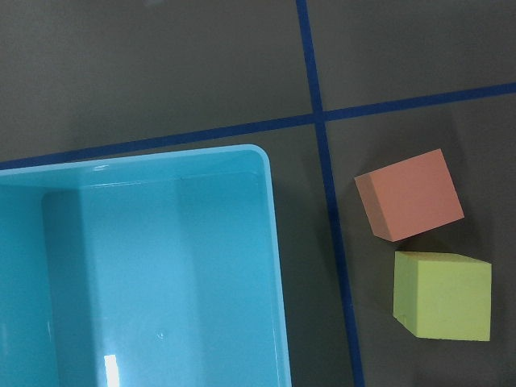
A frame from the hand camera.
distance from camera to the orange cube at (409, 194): 31.4 centimetres
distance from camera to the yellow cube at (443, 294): 31.2 centimetres
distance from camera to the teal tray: 37.4 centimetres
